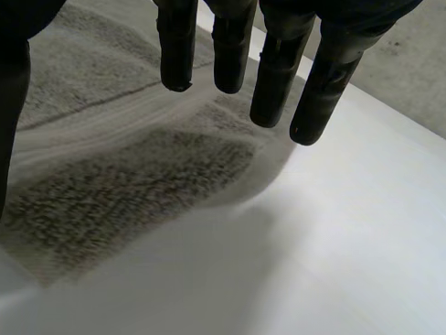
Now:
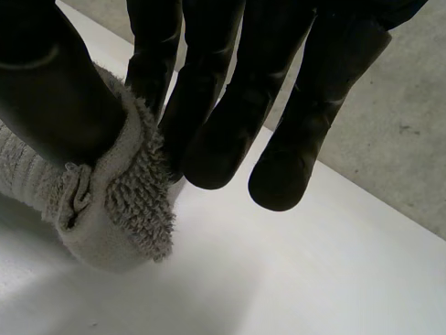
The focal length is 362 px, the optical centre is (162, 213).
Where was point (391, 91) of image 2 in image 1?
out of view
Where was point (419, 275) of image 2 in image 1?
out of view
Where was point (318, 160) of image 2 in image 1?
[435, 133]
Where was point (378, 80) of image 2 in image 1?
out of view
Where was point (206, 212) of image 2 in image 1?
[338, 167]
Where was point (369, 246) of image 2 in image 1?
out of view
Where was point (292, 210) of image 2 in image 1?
[421, 176]
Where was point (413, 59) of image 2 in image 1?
out of view
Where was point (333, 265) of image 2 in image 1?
out of view
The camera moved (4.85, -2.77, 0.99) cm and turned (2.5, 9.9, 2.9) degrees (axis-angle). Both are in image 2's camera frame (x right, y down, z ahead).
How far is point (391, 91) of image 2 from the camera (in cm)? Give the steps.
Same point in image 1: out of view, so can't triangulate
Depth ≈ 53.3 cm
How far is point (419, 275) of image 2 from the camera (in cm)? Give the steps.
Same point in image 1: out of view, so can't triangulate
Depth ≈ 37.4 cm
